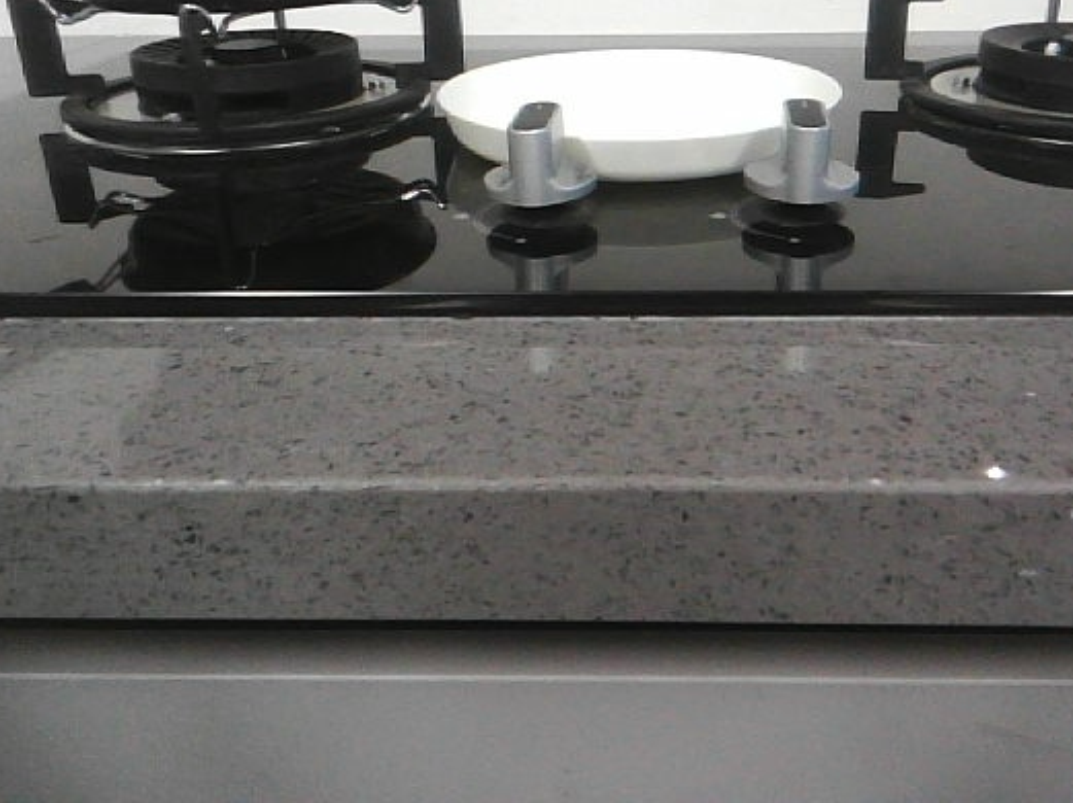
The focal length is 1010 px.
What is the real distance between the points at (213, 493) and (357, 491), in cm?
3.3
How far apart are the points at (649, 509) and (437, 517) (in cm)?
5.0
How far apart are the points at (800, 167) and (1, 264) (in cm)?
80.6
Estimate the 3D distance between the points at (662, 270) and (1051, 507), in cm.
64.0
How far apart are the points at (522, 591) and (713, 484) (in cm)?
5.5
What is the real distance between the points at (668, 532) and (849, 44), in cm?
62.1
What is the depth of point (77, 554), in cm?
24.0
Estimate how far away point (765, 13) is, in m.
0.777
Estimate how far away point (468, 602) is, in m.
0.246
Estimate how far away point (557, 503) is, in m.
0.235
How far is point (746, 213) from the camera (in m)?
0.409
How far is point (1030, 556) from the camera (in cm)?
23.8
